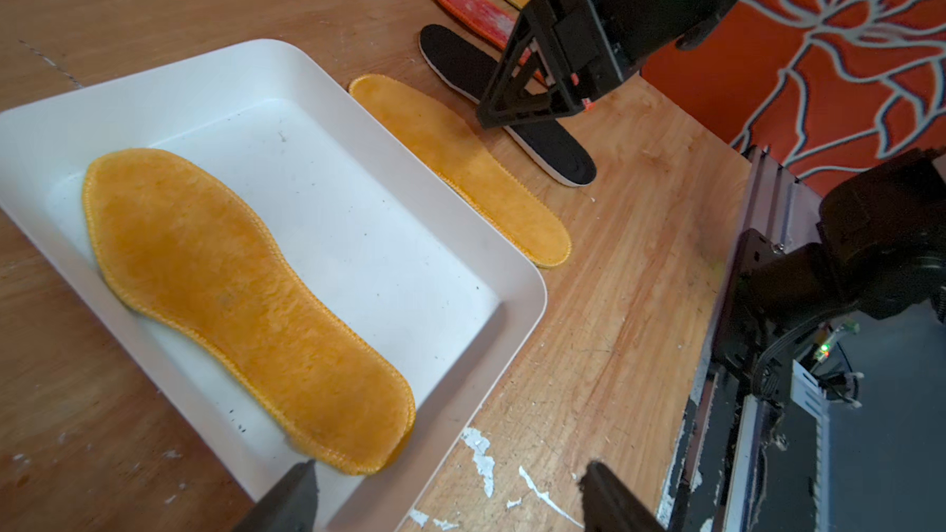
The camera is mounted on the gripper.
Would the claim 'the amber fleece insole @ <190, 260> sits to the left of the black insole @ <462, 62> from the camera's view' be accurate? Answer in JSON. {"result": "yes"}
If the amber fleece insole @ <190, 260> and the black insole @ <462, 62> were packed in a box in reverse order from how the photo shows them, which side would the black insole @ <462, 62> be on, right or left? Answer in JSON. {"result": "left"}
